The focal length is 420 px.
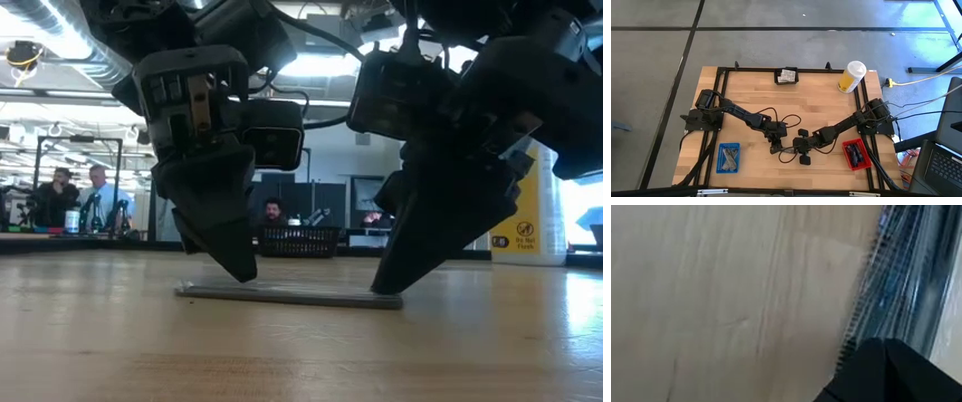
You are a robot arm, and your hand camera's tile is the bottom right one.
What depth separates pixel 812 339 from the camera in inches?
4.41

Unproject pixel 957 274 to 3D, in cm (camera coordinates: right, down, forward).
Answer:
(5.8, -1.0, 13.3)

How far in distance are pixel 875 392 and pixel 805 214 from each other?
0.184 feet

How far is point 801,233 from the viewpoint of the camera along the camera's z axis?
111 mm

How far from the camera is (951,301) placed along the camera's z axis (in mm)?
132

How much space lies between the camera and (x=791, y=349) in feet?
0.360

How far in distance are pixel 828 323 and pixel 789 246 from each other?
23mm

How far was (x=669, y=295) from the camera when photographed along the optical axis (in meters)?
0.098

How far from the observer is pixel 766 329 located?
107 millimetres

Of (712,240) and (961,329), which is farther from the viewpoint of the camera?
(961,329)

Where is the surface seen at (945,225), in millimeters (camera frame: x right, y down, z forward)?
(53, -26, 131)

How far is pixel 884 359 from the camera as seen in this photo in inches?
3.54

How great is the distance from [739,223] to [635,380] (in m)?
0.043

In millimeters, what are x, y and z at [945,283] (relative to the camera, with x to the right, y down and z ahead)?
(53, -6, 131)

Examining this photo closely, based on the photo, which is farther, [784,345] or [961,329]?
[961,329]

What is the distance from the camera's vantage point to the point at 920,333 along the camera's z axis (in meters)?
0.126

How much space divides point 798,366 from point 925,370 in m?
0.038

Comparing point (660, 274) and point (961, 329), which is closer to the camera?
point (660, 274)

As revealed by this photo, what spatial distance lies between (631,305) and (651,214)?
2.1 centimetres

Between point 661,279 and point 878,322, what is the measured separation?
60mm

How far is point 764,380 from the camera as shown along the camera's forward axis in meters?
0.107
